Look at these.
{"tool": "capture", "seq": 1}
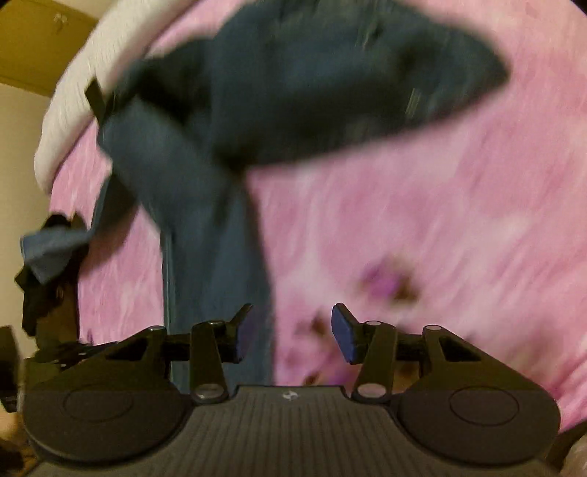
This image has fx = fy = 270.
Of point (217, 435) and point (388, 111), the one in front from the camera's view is point (217, 435).
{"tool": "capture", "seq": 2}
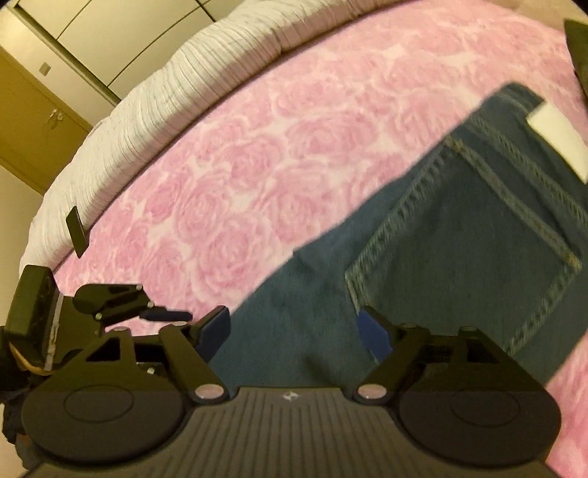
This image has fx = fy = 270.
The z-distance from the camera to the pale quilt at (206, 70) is 20.9 inches.
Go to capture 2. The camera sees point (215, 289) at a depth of 13.2 inches.
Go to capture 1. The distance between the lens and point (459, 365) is 2.4 inches.
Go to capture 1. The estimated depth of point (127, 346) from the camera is 3.1 inches.
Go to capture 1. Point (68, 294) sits 21.4 inches from the camera.
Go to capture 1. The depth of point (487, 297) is 6.9 inches.
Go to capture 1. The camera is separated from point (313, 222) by 9.7 inches.
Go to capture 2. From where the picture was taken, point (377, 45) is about 16.0 inches away.
